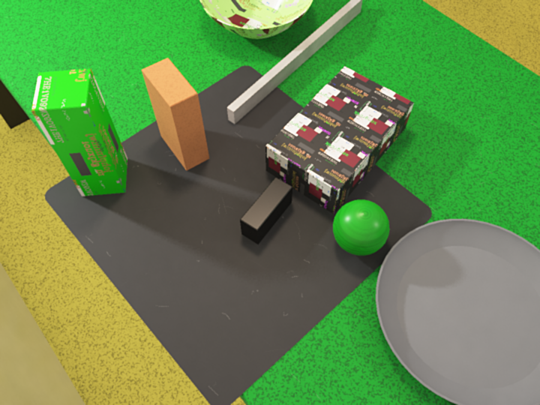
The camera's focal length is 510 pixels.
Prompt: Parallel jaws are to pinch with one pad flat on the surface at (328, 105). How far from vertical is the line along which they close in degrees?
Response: around 0°

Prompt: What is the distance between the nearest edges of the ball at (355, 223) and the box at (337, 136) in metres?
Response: around 0.011 meters

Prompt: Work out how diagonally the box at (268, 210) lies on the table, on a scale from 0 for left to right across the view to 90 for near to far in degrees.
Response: around 55°

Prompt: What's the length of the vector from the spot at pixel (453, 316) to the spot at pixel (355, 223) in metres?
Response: around 0.131 meters

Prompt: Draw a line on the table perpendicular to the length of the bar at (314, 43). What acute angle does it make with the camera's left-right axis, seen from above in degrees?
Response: around 41°

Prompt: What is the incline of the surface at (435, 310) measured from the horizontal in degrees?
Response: around 0°

